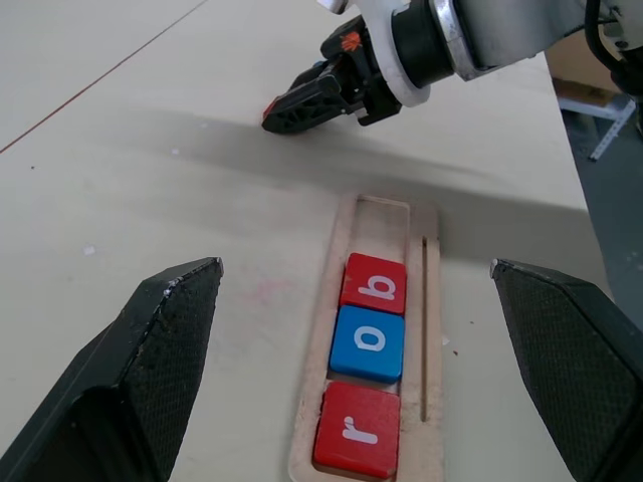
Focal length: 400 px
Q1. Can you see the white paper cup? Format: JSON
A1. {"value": false}

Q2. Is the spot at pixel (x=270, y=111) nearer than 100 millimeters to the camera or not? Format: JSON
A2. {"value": false}

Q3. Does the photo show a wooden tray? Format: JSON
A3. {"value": true}

